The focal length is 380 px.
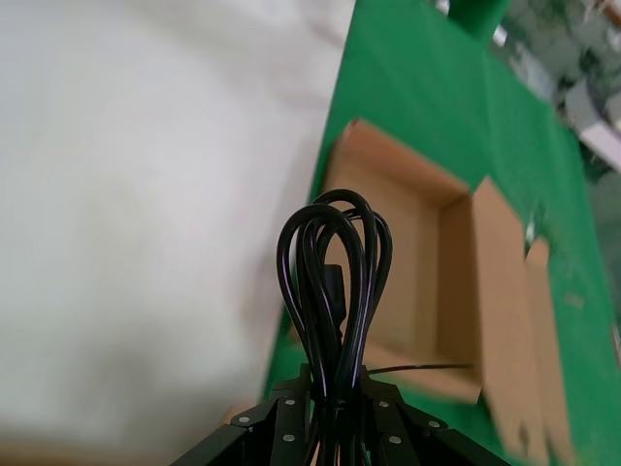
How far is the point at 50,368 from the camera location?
0.743 ft

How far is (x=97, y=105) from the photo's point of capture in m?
0.31

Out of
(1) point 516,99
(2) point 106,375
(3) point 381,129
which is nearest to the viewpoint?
(2) point 106,375

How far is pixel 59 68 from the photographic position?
0.30 m

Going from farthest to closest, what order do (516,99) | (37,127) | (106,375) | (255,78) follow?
(516,99)
(255,78)
(37,127)
(106,375)

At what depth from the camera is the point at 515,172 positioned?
2.154 feet

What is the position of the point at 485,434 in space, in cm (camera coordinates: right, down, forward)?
(18.4, 21.1, 39.9)

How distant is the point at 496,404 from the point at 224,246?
29.3 centimetres

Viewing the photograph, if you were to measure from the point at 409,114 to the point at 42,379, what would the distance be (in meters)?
0.53

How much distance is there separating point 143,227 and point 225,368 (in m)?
0.12

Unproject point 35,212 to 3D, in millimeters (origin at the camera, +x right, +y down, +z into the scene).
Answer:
(-188, -16, 255)

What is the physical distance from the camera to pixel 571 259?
632 millimetres

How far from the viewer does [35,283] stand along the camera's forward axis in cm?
23.9

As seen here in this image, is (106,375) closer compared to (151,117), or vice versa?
(106,375)

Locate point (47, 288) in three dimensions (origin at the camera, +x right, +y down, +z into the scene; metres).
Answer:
(-0.170, 0.034, 0.241)

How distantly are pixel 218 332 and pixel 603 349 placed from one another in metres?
0.59

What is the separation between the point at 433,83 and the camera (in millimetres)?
630

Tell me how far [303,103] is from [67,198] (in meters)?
0.27

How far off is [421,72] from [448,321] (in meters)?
0.42

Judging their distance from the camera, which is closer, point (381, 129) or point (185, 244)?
point (185, 244)

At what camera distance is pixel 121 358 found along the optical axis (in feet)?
0.81

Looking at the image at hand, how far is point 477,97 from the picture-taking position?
69.5 cm

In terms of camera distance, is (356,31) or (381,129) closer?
(381,129)
